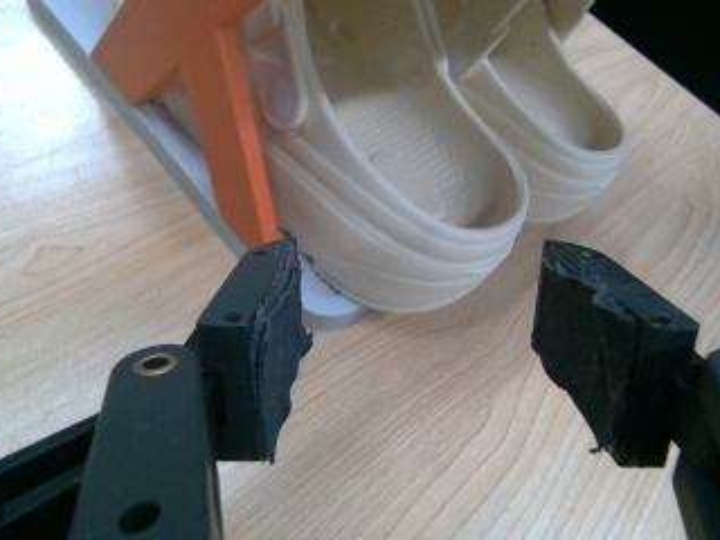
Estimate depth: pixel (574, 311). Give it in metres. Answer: 0.091 metres
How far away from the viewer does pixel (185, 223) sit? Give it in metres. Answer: 0.214 metres
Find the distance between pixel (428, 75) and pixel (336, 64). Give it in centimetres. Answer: 5.2 centimetres
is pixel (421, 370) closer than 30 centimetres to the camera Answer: yep
